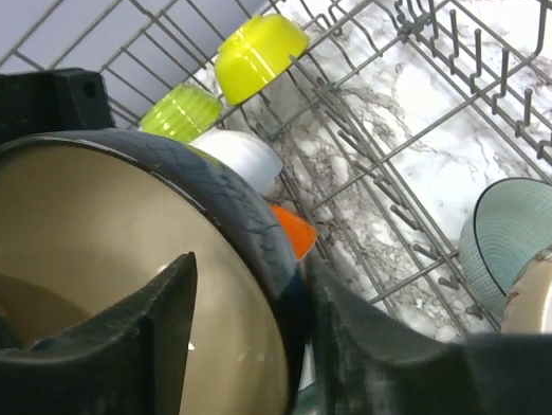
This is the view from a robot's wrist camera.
The depth at the surface at <492, 309> is 10.1 inches.
The 3D distance between the surface at <102, 255> and the surface at <492, 309> comes to 9.0 inches.
Along the camera's viewing axis, the surface at <324, 303> is 4.2 inches out.
The real-world distance between the surface at <324, 303> and the surface at <471, 316> is approximately 11.4 inches.
The range from the camera to the surface at <471, 316> is 13.6 inches.
The surface at <204, 252> lies at a distance from the surface at <108, 395> of about 3.6 inches.
